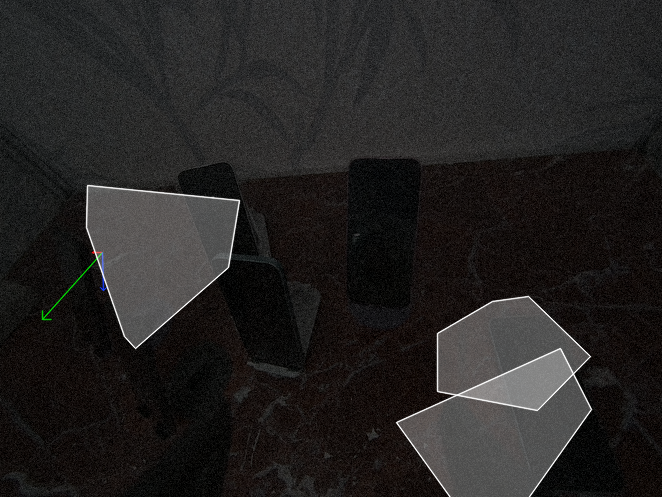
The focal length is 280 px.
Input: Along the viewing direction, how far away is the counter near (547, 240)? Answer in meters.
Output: 0.377 meters
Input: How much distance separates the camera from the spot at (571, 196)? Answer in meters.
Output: 0.408 meters
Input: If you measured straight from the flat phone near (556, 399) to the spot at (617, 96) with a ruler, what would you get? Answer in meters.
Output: 0.444 meters
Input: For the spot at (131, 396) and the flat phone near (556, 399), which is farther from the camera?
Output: the spot at (131, 396)
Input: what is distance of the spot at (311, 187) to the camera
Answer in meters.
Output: 0.522 meters
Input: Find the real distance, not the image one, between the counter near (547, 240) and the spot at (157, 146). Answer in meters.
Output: 0.715 meters
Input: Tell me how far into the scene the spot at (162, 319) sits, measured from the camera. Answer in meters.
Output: 0.414 meters
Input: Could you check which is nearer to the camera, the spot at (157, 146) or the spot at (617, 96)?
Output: the spot at (617, 96)
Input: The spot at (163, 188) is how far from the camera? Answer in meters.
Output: 0.605 meters
